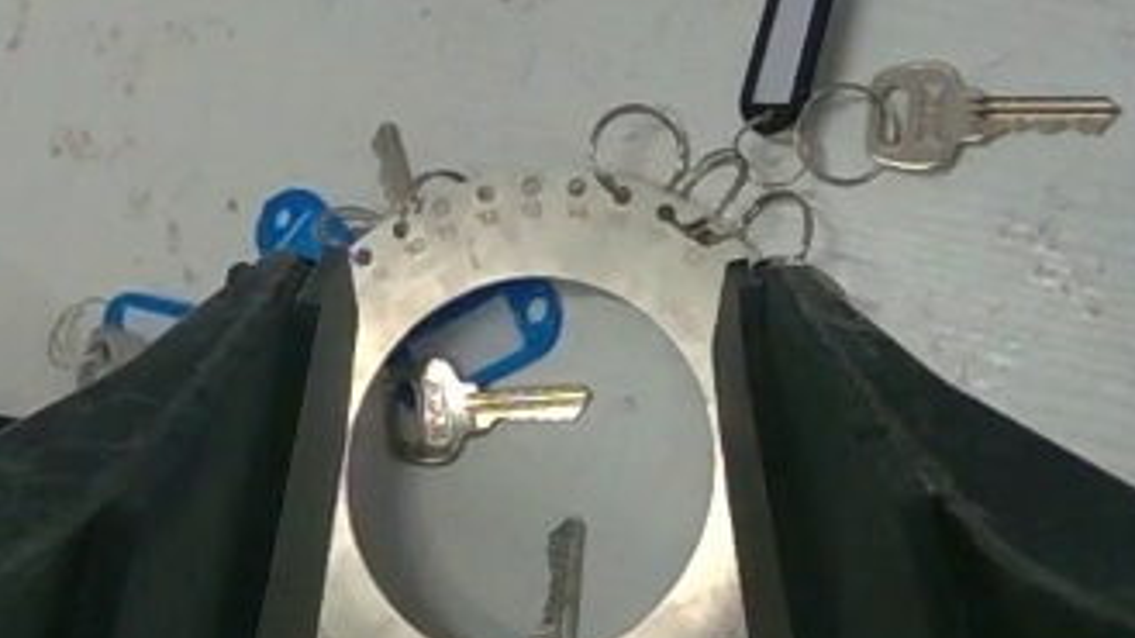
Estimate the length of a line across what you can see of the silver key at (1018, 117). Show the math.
Real size ≈ 5.1 cm
Edge pixels: (877, 117), (1116, 117)
Apparent size = 1116 − 877 = 239 px
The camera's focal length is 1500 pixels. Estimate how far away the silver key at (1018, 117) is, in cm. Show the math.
Distance from the camera = focal length × real size ÷ apparent size = 1500 × 5.1 ÷ 239 = 32.0 cm
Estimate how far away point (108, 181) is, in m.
0.436
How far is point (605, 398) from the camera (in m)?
0.349
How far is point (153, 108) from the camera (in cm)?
43.6
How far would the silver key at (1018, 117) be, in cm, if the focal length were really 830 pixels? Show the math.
Distance from the camera = focal length × real size ÷ apparent size = 830 × 5.1 ÷ 239 = 17.7 cm
